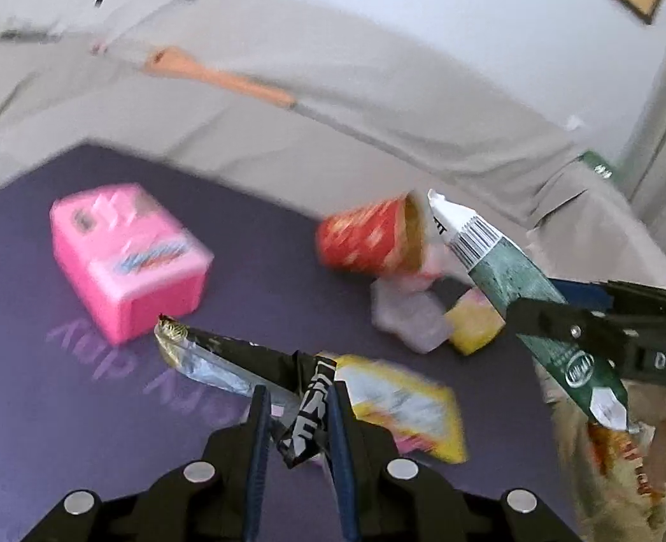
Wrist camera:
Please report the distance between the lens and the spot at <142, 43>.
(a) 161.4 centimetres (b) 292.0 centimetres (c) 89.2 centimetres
(c)
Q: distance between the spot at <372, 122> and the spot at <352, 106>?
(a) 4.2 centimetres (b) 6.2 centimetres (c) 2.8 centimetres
(b)
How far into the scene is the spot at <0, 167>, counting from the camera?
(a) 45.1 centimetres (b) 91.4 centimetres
(a)
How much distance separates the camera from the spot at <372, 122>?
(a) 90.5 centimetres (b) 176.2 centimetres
(a)
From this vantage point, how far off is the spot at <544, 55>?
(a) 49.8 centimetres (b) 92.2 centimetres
(b)
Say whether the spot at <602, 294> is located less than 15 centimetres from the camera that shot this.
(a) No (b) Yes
(a)
